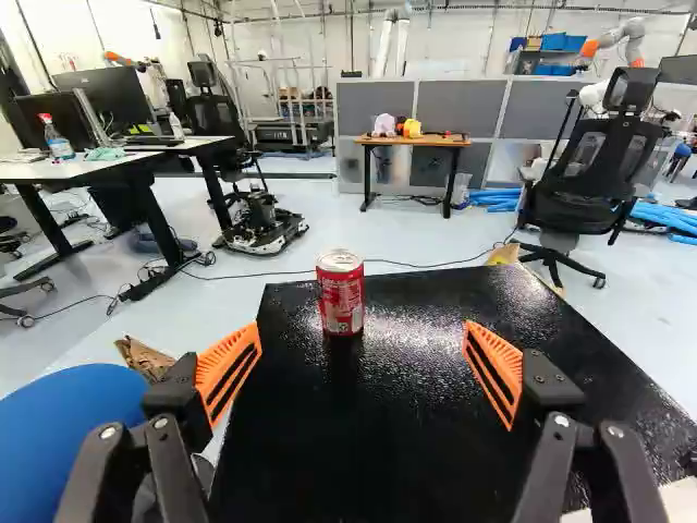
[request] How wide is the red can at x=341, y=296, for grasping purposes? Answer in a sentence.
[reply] Side to side, the width of the red can at x=341, y=296 is about 53 millimetres.
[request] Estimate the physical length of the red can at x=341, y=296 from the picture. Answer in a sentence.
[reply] The real-world length of the red can at x=341, y=296 comes to approximately 114 millimetres.
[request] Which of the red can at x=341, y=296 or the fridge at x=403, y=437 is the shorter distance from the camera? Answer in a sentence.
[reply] Looking at the red can at x=341, y=296 and the fridge at x=403, y=437, what sits nearer the lens is the fridge.
